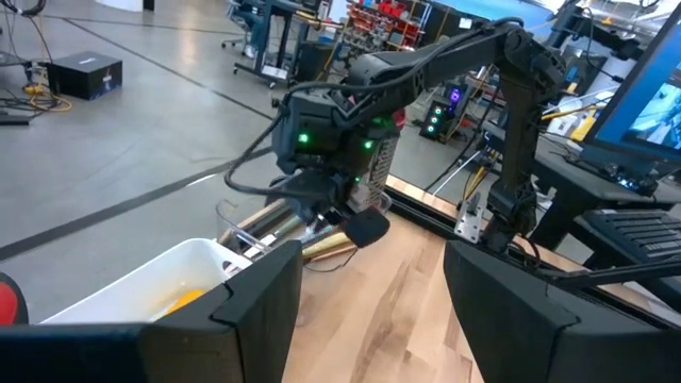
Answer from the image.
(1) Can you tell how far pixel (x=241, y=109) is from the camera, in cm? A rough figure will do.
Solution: 340 cm
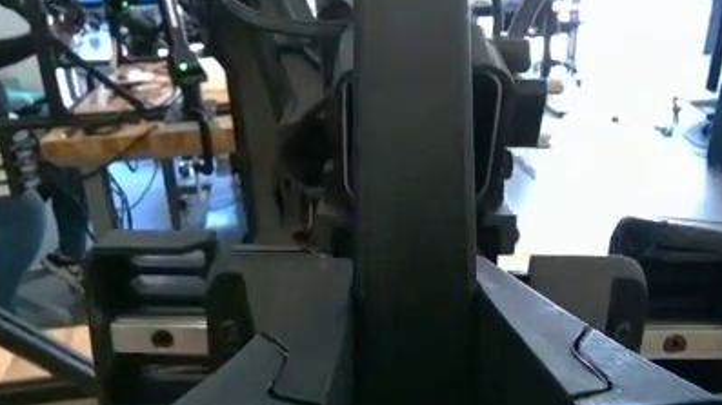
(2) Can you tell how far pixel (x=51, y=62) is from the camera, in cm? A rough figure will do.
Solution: 151 cm
